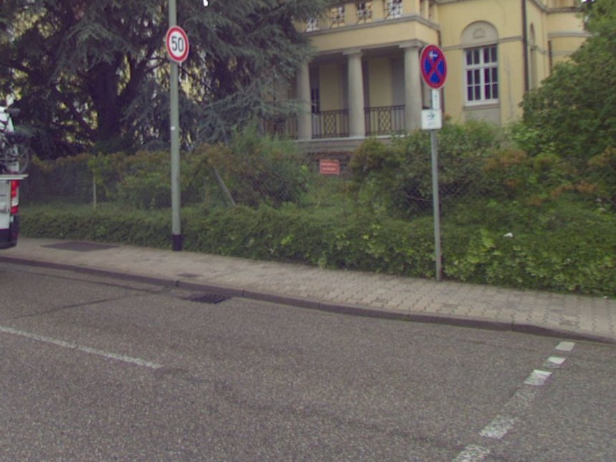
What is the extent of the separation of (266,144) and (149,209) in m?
3.23

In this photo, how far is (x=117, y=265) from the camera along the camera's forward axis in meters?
10.6

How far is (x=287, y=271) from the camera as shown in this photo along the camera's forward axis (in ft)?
34.2

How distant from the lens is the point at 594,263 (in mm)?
9604

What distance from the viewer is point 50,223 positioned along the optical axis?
9.65 m

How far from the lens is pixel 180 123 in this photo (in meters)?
18.6

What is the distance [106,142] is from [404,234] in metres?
11.8

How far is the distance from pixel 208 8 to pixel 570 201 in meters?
8.37

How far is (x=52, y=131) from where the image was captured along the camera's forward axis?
30.5ft

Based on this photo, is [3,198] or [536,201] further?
[536,201]

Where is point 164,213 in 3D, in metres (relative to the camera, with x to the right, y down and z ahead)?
(-2.72, -0.30, 13.55)

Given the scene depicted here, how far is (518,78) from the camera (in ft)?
75.1

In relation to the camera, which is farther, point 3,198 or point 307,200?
point 307,200

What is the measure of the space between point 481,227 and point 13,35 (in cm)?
986

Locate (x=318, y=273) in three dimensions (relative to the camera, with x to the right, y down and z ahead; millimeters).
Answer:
(107, 557, 10388)

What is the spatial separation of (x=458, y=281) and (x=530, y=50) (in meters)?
15.8

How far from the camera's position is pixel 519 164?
32.9 feet

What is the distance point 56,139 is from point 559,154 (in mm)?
6472

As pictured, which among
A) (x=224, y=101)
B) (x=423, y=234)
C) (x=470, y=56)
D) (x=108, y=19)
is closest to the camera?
(x=423, y=234)

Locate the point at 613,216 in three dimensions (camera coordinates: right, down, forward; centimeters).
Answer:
(353, -22, 960)

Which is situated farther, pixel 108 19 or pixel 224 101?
pixel 224 101

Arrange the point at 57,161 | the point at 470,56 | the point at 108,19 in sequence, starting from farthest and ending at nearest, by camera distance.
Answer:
the point at 470,56 → the point at 108,19 → the point at 57,161

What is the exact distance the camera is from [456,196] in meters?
11.0
